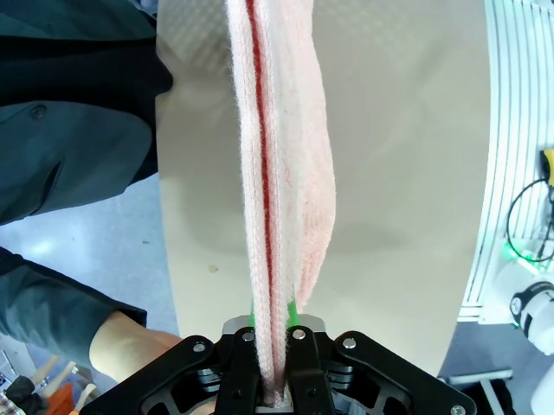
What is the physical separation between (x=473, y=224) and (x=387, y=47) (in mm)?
338

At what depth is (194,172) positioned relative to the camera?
21.77 inches

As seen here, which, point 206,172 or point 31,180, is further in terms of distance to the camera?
point 206,172

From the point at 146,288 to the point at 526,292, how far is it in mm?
1845

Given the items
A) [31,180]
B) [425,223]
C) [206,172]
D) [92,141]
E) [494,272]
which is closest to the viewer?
[31,180]

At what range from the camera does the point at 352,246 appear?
1.756 feet

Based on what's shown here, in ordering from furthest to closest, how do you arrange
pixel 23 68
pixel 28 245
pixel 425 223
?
pixel 28 245 → pixel 425 223 → pixel 23 68

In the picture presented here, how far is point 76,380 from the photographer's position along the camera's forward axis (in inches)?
87.14

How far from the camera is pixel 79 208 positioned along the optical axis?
1712 mm

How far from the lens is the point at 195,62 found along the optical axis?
49.9 cm

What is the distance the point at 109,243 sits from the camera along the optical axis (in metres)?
1.728

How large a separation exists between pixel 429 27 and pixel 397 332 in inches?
22.31

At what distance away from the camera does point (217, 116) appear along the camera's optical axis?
51.7 cm

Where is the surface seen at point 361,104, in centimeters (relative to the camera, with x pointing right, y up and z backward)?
(13.7, 17.3, -46.9)

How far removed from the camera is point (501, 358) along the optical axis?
154.4 cm

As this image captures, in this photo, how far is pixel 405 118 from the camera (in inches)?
18.15

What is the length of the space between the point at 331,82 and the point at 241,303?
0.444m

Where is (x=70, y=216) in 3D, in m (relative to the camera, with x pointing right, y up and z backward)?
(-1.340, -0.026, -1.747)

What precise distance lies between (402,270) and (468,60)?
38.8 cm

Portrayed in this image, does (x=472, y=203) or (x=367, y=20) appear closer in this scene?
(x=367, y=20)

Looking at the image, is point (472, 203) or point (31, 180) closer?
point (31, 180)

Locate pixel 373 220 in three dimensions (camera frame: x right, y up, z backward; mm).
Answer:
(166, -14, -516)

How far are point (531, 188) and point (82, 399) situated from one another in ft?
10.704
